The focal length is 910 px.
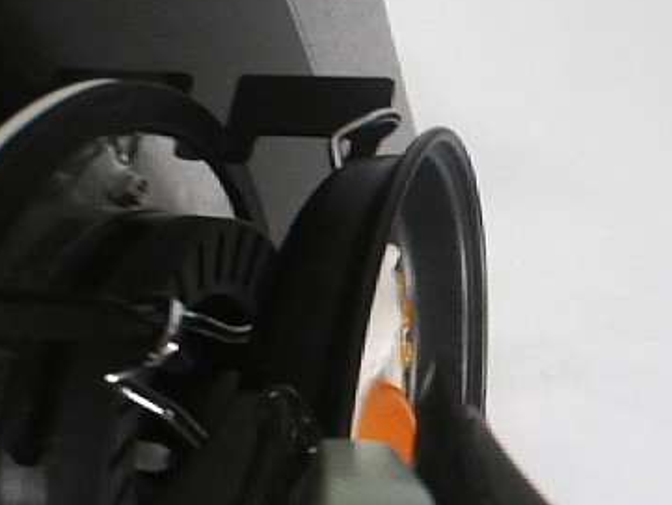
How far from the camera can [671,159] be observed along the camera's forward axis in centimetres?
52.1

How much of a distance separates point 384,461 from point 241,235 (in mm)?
146

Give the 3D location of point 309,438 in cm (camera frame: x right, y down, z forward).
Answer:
(-0.4, 2.6, 12.8)

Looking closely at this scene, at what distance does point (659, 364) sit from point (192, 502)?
0.692m

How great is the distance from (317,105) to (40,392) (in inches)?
4.54

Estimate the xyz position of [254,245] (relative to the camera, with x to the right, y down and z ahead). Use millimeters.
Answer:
(-23, -2, 252)

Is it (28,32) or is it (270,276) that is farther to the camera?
(28,32)

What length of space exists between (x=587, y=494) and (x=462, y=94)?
64.7 cm

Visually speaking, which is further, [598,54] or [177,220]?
[598,54]

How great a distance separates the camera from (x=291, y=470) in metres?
0.112

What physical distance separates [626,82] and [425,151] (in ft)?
0.979

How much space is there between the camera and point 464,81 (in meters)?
0.515

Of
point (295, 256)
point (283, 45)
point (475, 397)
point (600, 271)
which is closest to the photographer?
point (295, 256)

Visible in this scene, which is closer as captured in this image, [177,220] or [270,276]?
[270,276]

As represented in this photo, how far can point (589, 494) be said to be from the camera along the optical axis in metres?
1.017

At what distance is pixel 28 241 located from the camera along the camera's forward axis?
19.7cm

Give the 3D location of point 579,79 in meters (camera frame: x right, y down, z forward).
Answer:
(0.131, -0.093, 0.487)

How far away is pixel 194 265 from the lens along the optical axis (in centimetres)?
21.8

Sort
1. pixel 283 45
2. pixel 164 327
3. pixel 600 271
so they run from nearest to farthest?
pixel 164 327
pixel 283 45
pixel 600 271

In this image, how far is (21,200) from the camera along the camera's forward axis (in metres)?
0.194

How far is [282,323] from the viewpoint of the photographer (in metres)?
0.171

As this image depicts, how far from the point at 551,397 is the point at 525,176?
33.1 cm

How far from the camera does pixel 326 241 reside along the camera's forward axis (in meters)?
0.179
